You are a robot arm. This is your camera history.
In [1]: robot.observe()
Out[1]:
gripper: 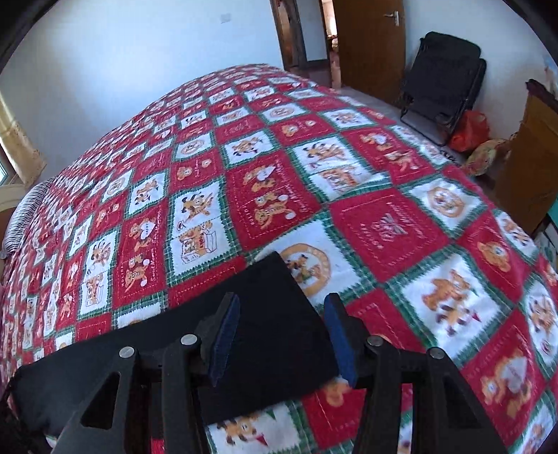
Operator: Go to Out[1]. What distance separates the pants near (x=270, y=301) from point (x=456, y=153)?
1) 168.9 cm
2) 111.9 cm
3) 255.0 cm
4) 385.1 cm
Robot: 1
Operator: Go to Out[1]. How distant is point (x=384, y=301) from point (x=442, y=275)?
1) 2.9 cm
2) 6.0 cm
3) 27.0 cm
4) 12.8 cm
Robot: 2
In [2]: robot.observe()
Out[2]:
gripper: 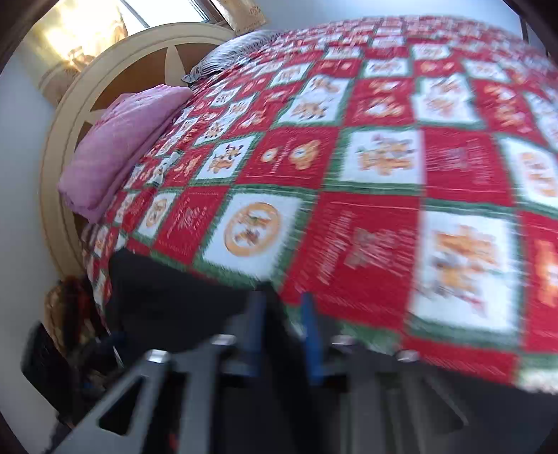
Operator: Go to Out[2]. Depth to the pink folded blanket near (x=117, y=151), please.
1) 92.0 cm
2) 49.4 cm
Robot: 2
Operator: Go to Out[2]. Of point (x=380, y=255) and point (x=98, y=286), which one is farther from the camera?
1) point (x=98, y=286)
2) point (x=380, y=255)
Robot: 1
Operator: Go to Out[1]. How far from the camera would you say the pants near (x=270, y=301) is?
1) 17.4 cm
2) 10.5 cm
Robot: 1
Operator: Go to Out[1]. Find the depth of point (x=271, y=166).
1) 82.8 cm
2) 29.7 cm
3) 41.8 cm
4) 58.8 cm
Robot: 2
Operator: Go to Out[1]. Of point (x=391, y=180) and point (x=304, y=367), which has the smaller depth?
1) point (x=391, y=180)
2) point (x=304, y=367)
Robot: 2
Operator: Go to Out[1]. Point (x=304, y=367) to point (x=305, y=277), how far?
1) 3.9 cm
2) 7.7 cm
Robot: 2
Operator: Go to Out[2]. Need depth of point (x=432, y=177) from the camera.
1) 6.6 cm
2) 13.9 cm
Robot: 2
